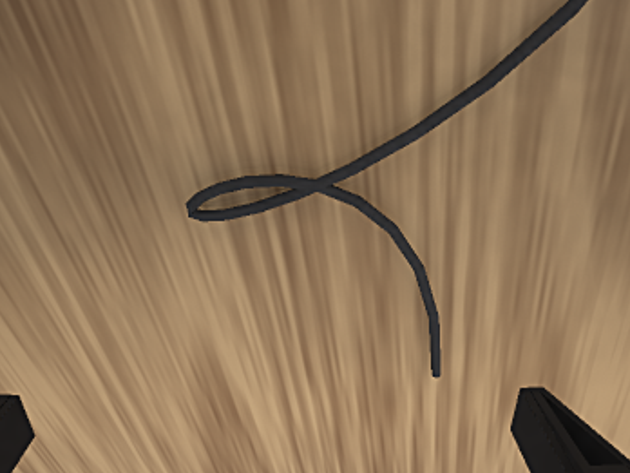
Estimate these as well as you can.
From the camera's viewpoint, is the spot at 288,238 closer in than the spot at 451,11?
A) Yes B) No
B) No
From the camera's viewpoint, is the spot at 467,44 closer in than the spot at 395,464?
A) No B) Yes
B) Yes
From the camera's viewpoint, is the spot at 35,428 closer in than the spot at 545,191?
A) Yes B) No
B) No
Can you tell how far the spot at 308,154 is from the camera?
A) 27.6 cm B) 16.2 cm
B) 16.2 cm
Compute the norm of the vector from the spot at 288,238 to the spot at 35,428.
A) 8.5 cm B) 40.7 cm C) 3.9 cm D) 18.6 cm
D) 18.6 cm
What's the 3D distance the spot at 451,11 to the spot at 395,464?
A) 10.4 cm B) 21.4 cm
B) 21.4 cm
